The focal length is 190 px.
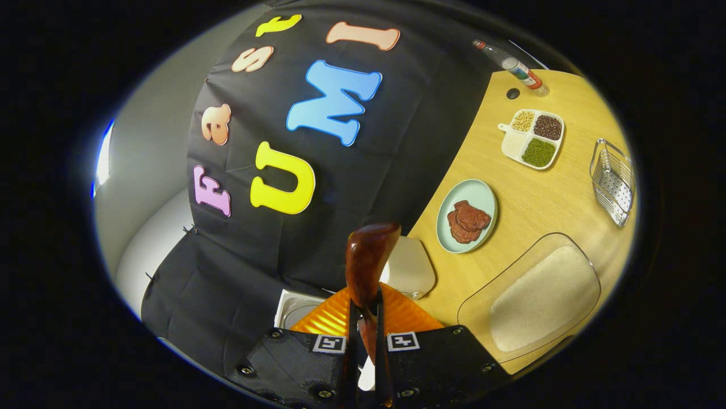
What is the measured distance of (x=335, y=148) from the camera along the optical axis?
0.646 metres

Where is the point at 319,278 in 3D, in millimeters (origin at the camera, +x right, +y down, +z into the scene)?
(-261, 466, 952)

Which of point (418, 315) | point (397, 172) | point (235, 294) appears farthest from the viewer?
point (235, 294)

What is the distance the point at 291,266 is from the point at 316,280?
0.175m

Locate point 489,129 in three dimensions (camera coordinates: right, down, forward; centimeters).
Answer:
(37.4, -26.4, 40.1)

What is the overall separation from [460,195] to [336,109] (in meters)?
0.532

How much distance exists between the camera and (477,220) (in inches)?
14.45

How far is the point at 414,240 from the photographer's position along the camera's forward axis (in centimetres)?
55.7

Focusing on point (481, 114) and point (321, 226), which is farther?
point (321, 226)

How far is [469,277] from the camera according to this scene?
0.346 m

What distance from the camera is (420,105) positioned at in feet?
1.757

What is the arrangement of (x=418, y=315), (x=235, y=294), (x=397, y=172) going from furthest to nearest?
(x=235, y=294), (x=397, y=172), (x=418, y=315)

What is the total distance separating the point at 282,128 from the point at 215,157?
461 mm

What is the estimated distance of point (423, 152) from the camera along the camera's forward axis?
631mm

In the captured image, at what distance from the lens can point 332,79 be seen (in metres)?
0.498

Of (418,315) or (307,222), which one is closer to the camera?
(418,315)

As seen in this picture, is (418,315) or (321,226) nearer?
(418,315)

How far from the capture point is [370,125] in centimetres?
59.3

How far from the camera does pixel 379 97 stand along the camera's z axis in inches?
20.98

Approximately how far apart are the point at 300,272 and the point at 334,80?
1074mm

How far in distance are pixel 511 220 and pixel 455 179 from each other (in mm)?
280

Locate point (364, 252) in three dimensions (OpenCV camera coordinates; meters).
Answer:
(0.000, 0.025, 0.087)

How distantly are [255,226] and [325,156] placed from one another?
56.8cm
